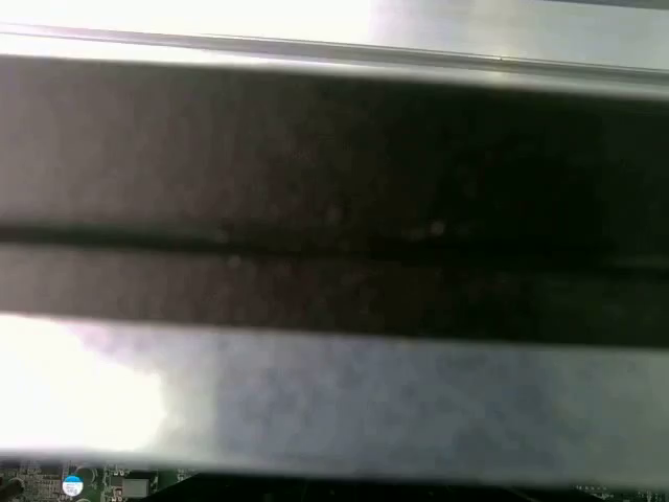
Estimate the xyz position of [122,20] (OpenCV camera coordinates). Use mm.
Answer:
(-99, -111, 193)

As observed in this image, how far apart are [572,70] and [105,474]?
271 mm

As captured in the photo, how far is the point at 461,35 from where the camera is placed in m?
0.195

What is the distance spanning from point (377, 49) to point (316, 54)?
0.096 feet

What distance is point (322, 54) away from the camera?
196 millimetres

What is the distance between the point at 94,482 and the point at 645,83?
30.2 centimetres

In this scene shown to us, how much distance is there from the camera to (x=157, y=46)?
0.194 meters

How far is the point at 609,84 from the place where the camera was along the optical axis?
0.653 ft

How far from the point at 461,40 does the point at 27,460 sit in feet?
0.852

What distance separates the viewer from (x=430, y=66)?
0.643 ft

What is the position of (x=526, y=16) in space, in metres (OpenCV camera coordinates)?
(0.093, -0.114, 0.196)

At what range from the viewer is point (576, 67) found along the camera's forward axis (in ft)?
0.637

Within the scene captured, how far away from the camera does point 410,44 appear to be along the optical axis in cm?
19.5

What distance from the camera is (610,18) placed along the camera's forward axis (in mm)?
196

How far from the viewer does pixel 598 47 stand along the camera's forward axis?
0.196m

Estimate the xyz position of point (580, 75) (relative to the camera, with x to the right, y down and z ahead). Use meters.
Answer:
(0.120, -0.087, 0.198)
